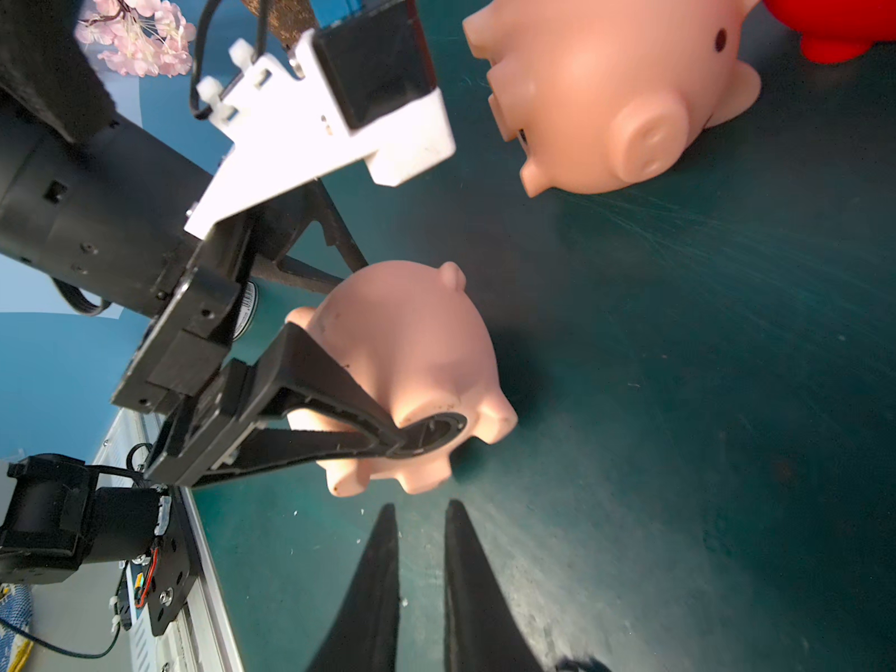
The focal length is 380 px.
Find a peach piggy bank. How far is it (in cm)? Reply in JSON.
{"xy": [399, 325], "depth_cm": 16.8}
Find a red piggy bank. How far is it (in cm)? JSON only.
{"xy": [839, 26], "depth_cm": 15.6}
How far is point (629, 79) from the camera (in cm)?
15.5
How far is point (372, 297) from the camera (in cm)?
17.2
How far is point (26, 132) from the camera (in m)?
0.110
